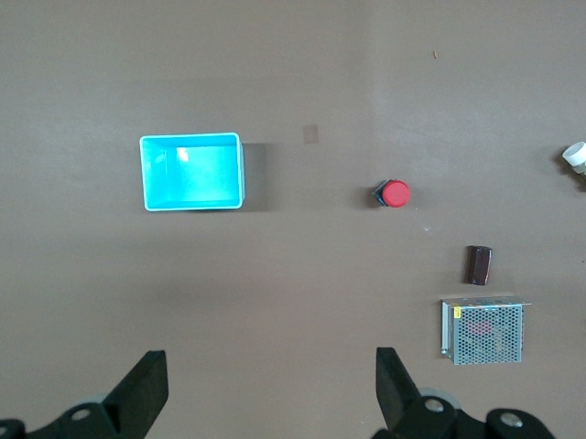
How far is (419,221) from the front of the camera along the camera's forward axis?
22.93 inches

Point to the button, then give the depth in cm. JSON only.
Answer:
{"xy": [394, 193], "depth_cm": 50.2}

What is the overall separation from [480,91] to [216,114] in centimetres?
42.0

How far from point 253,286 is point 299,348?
136 millimetres

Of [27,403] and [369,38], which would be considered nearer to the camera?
[369,38]

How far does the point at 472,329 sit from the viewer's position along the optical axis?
0.57 metres

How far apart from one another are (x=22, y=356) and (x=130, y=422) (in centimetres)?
68.3

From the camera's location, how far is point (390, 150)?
57.0cm

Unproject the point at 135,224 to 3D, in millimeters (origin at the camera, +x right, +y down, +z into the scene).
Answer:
(-269, 2, 591)

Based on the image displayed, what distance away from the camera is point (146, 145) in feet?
1.69

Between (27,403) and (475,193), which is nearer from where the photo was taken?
(475,193)

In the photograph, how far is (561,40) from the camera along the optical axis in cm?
54.5

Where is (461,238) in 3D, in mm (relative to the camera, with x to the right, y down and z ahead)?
(273, 24, 584)

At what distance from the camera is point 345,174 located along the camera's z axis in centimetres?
57.6

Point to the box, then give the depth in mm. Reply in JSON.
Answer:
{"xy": [192, 172], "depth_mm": 578}

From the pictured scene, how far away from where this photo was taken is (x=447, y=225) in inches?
22.91

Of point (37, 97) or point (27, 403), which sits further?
point (27, 403)

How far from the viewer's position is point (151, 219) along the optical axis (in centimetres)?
58.9

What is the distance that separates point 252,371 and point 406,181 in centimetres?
41.8
